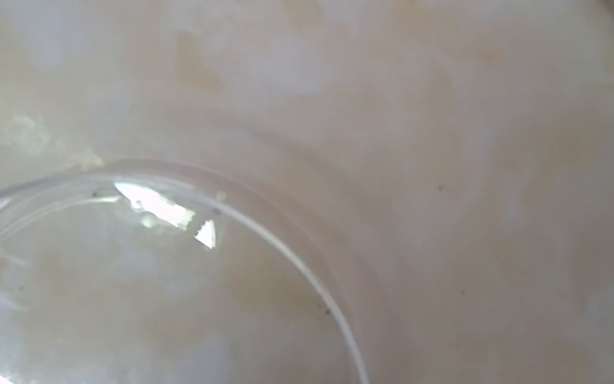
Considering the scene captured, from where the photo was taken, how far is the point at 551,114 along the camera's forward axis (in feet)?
0.346

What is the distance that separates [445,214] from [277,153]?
0.036 meters

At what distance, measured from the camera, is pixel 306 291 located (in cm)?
10.7

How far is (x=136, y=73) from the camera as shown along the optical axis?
0.331ft

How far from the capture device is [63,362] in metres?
0.106

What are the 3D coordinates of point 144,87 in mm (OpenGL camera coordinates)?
(-30, 18, -101)

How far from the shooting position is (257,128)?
0.338 ft

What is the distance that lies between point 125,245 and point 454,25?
0.075 metres

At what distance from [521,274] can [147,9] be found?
8.8 centimetres

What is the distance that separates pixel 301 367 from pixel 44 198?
0.059 metres

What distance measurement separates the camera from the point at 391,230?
0.106m

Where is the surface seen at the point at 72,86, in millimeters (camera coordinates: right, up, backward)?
(-43, 18, -101)

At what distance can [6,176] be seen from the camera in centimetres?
10.2

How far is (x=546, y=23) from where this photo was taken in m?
0.104

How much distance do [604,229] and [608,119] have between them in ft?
0.069

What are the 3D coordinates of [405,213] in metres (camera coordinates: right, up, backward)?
(0.020, -0.004, -0.106)

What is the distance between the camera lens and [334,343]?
0.355 ft

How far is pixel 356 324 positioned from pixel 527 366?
38 millimetres
